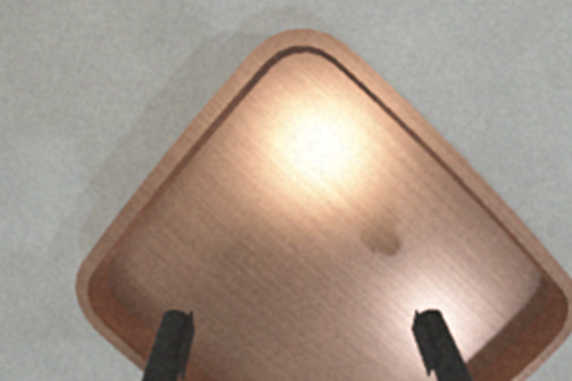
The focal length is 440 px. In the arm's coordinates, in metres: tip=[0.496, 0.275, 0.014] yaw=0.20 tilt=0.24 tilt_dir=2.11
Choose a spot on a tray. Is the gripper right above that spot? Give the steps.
Tray: at (324, 269)
Spot straight below the gripper: (307, 283)
Error right in the image ≈ 0.009 m
Error up in the image ≈ 0.007 m
Image right, in the arm's axes = (cos(yaw), sin(yaw)) = (cos(0.20), sin(0.20)) = (0.980, 0.199)
Image up, in the arm's axes = (-sin(yaw), cos(yaw)) = (-0.199, 0.980)
Move = error right × image right + error up × image up = 0.009 × (0.980, 0.199) + 0.007 × (-0.199, 0.980) = (0.007, 0.009) m
New position = tip + move = (0.496, 0.275) + (0.007, 0.009) = (0.503, 0.284) m
Length of the move = √(0.007² + 0.009²) = 0.011 m
Lined up (within 0.02 m)? 0.011 < 0.02, so yes
